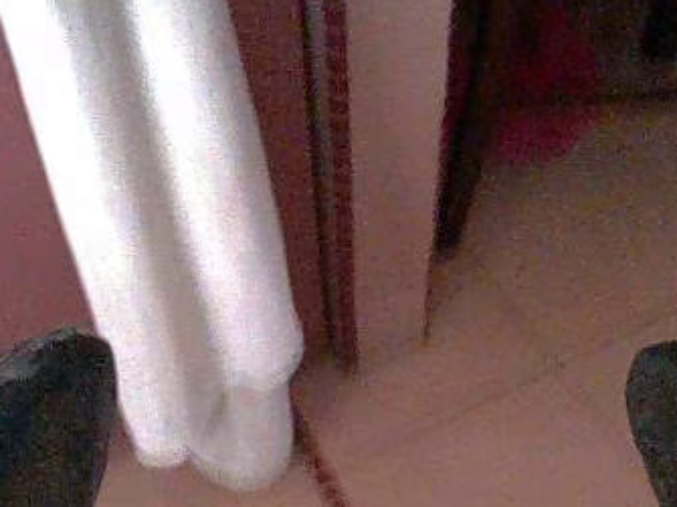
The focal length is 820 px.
(1) Relative to the camera, is the hanging white towel at (x=132, y=140) nearer than pixel (x=296, y=108)?
Solution: yes
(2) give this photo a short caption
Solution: a white cloth hanging between two dark gripper tips above a tiled floor.
(3) Can you tell how far pixel (x=273, y=493) is from the camera?
Solution: 833 millimetres
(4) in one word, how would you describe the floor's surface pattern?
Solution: tiled
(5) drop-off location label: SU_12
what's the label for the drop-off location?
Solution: it's SU_12
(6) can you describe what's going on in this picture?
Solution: a white cloth hangs down on the left in front of a reddish surface, with dark gripper tips poking in at both sides. a pale upright edge stands in the middle, and a tan tiled floor stretches off to the right. there's a blurry pinkish-red shape in the dim background.
